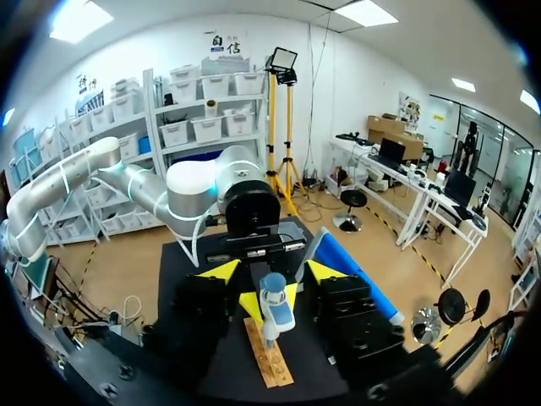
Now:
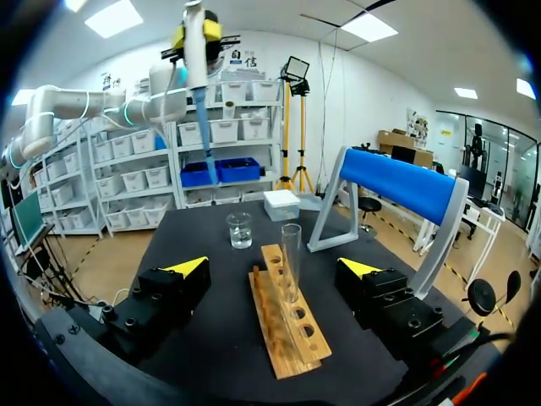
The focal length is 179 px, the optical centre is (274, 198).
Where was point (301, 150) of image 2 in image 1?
[287, 142]
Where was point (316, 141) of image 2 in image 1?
[303, 128]
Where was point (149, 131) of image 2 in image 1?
[131, 136]
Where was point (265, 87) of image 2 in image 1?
[249, 80]
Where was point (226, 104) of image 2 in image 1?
[208, 103]
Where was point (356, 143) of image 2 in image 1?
[344, 130]
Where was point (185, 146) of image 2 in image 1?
[169, 148]
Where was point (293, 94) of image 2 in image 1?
[280, 83]
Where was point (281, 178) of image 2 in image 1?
[268, 173]
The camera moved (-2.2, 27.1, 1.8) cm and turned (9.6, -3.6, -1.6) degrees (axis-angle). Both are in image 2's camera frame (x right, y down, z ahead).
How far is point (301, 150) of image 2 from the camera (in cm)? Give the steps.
In image 1: (287, 142)
Lens distortion: small
With the camera's turn undone = (287, 142) rotated by (-9.6, 3.6, 1.6) degrees = (299, 174)
Parallax in y = 174 - 150 = 24 px
Pixels from centre = 174 - 198 = -24 px
Depth = (focal length × move down - pixels from centre × move ahead) / parallax = (179 × 27.1 - (-24) × 1.8) / 24 = (4850.9 - (-43.2)) / 24 = 4894.1 / 24 = 203.9 cm
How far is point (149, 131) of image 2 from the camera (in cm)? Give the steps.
In image 1: (131, 136)
Lens distortion: too large to triangulate
Estimated depth ≈ 137.9 cm
